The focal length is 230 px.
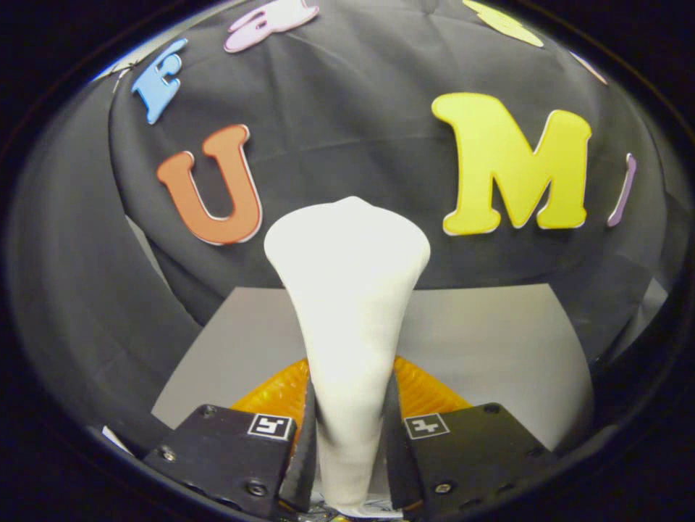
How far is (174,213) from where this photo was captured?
0.448 metres

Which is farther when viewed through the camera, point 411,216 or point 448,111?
point 411,216

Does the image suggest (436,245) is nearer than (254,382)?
No

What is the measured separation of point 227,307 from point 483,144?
0.483m

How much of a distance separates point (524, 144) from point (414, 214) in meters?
0.266

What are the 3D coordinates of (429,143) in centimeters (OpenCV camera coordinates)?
(13.0, -21.7, 31.2)

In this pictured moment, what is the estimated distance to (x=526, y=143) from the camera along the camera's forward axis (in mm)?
257

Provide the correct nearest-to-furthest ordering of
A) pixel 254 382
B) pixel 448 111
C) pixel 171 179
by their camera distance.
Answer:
1. pixel 254 382
2. pixel 448 111
3. pixel 171 179

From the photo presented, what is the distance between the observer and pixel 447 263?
0.445 metres

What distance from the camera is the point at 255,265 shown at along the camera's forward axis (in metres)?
0.518

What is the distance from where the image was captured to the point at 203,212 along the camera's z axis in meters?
0.441

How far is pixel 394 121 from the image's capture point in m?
0.298

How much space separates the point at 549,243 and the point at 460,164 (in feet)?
0.986

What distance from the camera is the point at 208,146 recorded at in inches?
13.65

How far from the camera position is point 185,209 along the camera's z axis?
43.9 cm

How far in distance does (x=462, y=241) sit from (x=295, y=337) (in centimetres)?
35.7

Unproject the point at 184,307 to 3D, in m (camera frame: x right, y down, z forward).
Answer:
(-0.566, 0.179, 0.648)

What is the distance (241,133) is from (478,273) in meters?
0.574

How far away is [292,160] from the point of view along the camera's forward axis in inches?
14.28

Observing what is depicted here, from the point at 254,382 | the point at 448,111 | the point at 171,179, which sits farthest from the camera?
the point at 171,179

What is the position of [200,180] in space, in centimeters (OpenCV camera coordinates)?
(-31.5, -19.8, 39.5)

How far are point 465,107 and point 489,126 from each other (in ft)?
0.176

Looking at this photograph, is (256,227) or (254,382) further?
(256,227)
